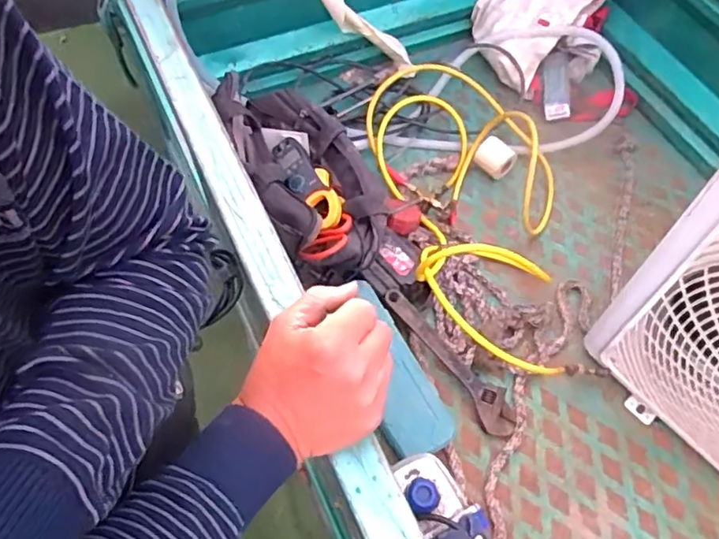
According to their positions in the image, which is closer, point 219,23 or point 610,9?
point 219,23

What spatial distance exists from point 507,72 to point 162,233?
1.162 m

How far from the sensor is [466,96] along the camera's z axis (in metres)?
1.341

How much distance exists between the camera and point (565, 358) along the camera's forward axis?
40.67 inches

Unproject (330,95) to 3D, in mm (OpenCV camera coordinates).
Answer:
(-63, -383, 1338)

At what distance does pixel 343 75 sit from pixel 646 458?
0.974 meters

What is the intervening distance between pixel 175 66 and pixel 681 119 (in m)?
1.082

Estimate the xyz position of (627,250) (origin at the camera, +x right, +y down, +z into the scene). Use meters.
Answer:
(0.513, -0.037, 1.155)

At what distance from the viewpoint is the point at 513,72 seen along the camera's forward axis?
1.334 m

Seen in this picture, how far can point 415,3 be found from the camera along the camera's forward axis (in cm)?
135.6

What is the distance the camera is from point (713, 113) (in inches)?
48.35

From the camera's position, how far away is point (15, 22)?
261 mm

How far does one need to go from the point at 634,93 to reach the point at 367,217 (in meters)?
0.776

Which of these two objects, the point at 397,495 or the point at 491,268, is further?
the point at 491,268

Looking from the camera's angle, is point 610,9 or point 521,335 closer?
point 521,335

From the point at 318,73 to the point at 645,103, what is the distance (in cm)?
72.7

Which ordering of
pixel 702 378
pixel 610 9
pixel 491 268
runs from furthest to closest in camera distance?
pixel 610 9
pixel 491 268
pixel 702 378

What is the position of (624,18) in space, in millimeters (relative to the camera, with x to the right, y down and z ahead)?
(594, -564, 1357)

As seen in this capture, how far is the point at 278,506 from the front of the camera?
1.369 meters

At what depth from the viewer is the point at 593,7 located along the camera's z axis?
1.338m

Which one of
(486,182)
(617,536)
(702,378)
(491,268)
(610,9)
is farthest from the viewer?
(610,9)

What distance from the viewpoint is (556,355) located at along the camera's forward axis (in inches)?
40.33

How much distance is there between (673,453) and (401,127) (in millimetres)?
788
